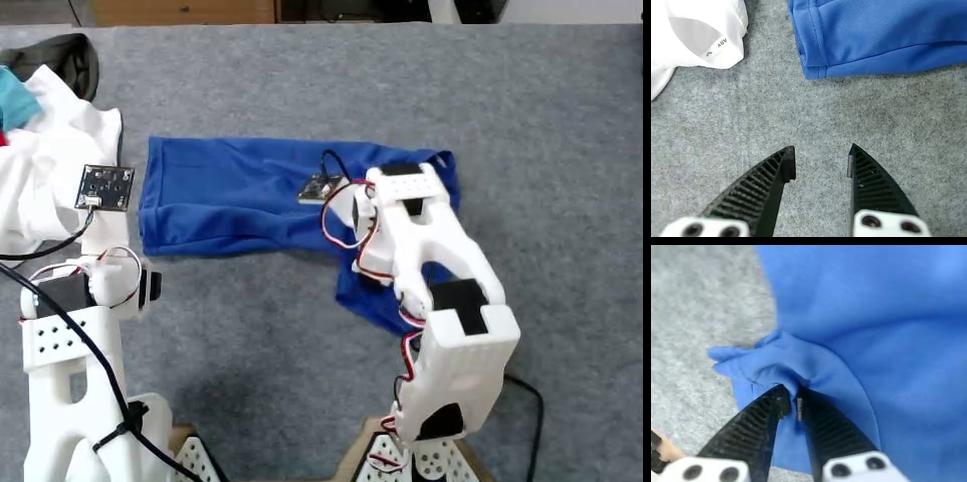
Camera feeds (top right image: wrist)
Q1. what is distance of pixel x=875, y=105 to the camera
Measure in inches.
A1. Looks like 7.2 inches.

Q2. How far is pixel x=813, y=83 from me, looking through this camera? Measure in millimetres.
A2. It's 188 millimetres away.

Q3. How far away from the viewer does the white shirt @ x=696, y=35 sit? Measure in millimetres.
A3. Somewhere near 181 millimetres.

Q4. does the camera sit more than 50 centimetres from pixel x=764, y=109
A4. No.

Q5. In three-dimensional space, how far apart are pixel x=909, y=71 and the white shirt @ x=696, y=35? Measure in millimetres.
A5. It's about 169 millimetres.

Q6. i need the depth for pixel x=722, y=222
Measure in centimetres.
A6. Depth: 7.1 centimetres.

